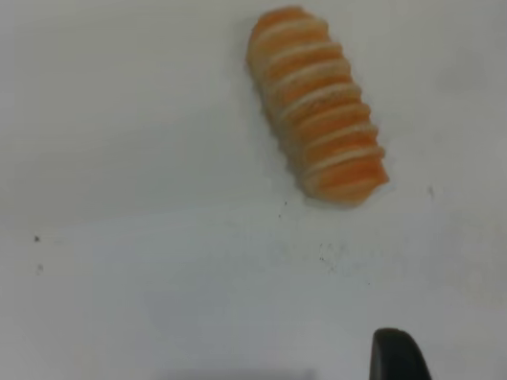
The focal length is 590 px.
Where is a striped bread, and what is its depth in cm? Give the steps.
Location: (301, 71)
Edge pixels: (273, 126), (358, 87)
Apparent size = √((358 - 273)² + (126 - 87)²) = 94 px
Real size ≈ 6.2 cm
Depth = focal length · real size / apparent size = 590 · 6.2 / 94 = 38.9 cm
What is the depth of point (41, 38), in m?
0.434
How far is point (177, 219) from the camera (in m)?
0.403
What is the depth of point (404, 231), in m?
0.408
